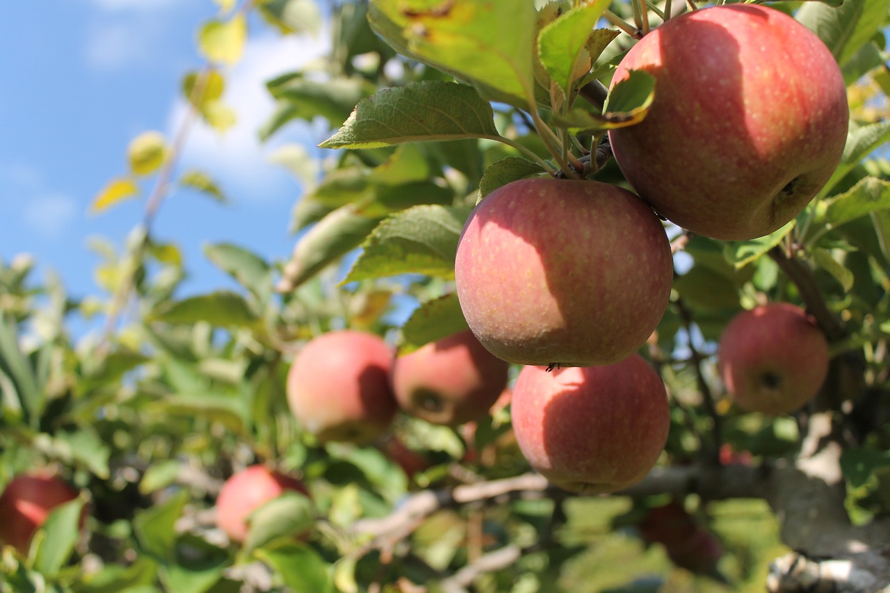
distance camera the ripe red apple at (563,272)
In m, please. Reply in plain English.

From where the picture was taken, the ripe red apple at (563,272) is about 0.378 m away.

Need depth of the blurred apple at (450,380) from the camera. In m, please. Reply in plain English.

Seen from the camera, the blurred apple at (450,380) lies at a depth of 0.683 m.

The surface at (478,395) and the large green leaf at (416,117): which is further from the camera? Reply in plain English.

In this photo, of the surface at (478,395) and the large green leaf at (416,117), the more distant one is the surface at (478,395).

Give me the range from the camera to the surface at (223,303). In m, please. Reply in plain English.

Relative to the camera, the surface at (223,303) sits at a depth of 0.774 m.

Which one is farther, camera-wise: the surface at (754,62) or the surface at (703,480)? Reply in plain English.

Depth comparison of the surface at (754,62) and the surface at (703,480): the farther is the surface at (703,480).

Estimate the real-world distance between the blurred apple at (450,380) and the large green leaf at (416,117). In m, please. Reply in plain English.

The actual distance between the blurred apple at (450,380) and the large green leaf at (416,117) is close to 0.305 m.

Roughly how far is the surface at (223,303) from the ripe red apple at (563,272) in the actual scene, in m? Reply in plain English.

The segment joining the surface at (223,303) and the ripe red apple at (563,272) has a length of 0.443 m.

